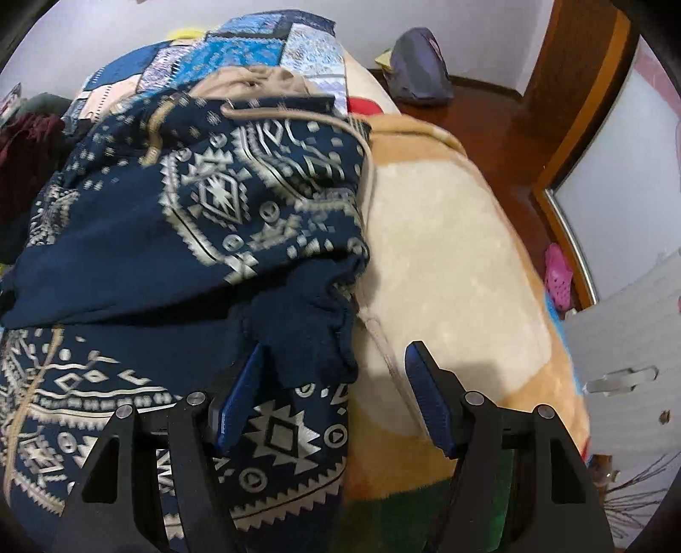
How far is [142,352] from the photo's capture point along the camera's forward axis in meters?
0.117

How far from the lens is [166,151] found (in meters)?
0.204

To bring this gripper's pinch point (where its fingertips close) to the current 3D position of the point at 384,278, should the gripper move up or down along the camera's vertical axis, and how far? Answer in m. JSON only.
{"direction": "up", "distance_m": 0.038}

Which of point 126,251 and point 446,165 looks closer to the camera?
point 126,251

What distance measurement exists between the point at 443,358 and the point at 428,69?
1.390 metres

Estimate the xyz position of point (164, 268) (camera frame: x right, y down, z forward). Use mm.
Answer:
(-97, -8, 130)

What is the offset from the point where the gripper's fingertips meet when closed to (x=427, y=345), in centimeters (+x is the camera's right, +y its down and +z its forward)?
(4.9, -0.3, 0.0)

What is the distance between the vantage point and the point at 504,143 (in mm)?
966

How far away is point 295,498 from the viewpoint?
88mm

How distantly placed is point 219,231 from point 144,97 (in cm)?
35.5

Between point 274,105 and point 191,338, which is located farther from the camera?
point 274,105

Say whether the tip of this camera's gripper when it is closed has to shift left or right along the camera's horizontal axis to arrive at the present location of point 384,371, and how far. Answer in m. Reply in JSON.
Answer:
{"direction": "right", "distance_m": 0.024}

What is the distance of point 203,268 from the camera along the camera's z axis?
128mm

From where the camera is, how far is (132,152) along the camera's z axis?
195 mm

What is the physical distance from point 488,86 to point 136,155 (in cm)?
197.7

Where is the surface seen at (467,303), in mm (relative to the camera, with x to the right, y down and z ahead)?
(82, 13, 144)

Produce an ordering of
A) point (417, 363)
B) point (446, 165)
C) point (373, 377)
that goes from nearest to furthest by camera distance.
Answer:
point (417, 363) < point (373, 377) < point (446, 165)

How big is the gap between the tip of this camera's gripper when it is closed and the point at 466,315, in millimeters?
80

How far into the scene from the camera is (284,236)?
0.135m

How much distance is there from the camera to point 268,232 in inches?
5.58

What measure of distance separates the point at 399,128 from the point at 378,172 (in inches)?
3.74

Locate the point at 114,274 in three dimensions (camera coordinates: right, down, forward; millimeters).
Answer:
(-141, -5, 127)

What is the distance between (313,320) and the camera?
11.9cm

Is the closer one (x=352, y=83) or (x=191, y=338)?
(x=191, y=338)

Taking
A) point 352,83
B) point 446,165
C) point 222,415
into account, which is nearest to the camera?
point 222,415

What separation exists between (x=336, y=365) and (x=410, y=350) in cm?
3.3

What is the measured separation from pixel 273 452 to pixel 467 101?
1.726 metres
